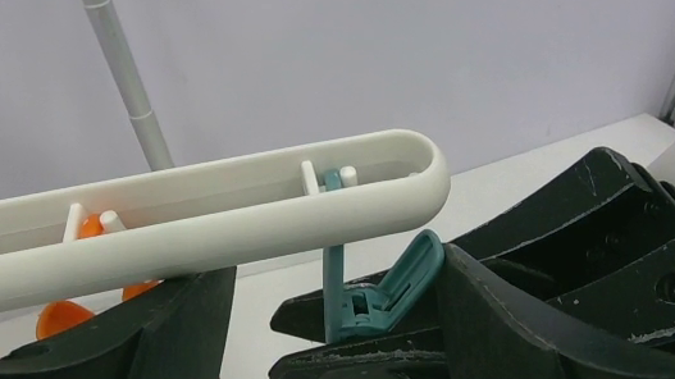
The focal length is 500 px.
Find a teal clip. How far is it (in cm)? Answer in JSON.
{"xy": [364, 309], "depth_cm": 15.4}
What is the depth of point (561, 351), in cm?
7.2
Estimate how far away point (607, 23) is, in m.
0.699
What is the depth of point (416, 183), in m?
0.113
